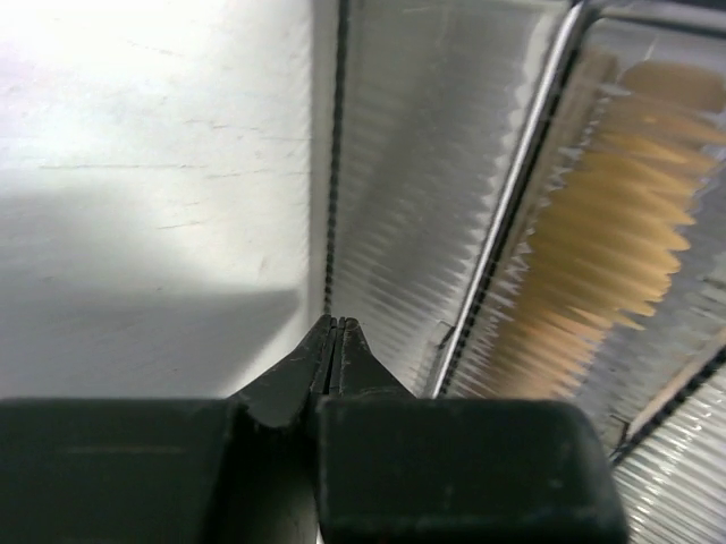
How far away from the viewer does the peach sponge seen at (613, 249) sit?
Along the camera's viewing axis, the peach sponge seen at (613, 249) is 99 millimeters out.

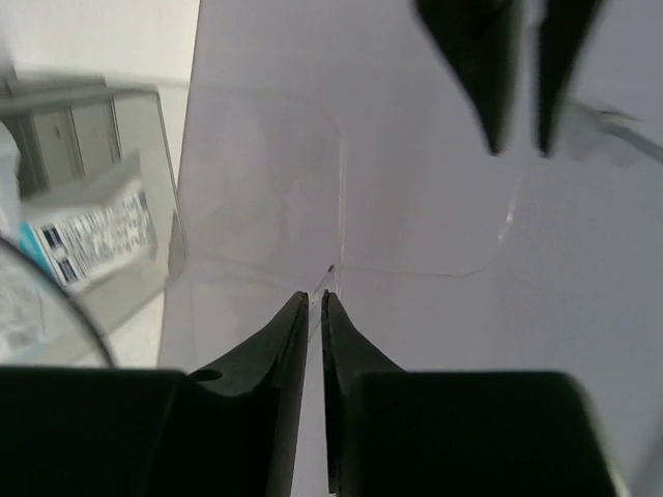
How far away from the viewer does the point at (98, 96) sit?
Along the camera's viewing axis, the point at (98, 96) is 366 millimeters out.

